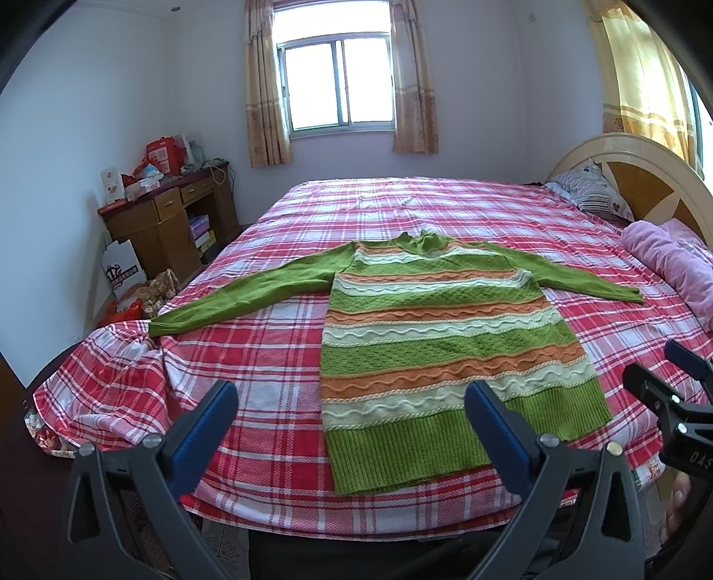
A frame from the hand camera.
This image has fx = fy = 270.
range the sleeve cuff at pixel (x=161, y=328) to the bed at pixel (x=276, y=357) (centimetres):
23.7
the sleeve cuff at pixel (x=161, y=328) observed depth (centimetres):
40.4
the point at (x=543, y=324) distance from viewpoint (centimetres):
36.1
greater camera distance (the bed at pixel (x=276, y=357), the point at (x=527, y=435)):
bed at pixel (x=276, y=357)
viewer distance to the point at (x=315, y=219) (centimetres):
84.4
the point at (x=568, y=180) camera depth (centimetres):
112.5
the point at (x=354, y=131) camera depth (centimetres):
198.2
